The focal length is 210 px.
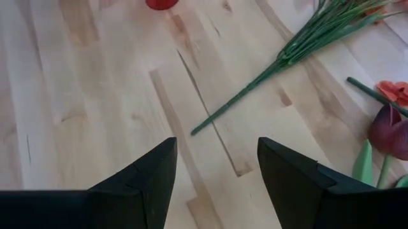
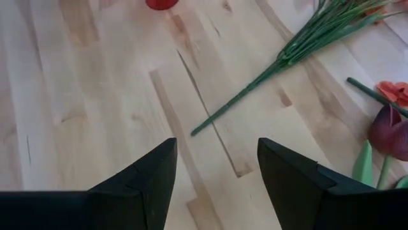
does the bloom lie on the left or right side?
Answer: right
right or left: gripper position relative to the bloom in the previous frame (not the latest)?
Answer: left
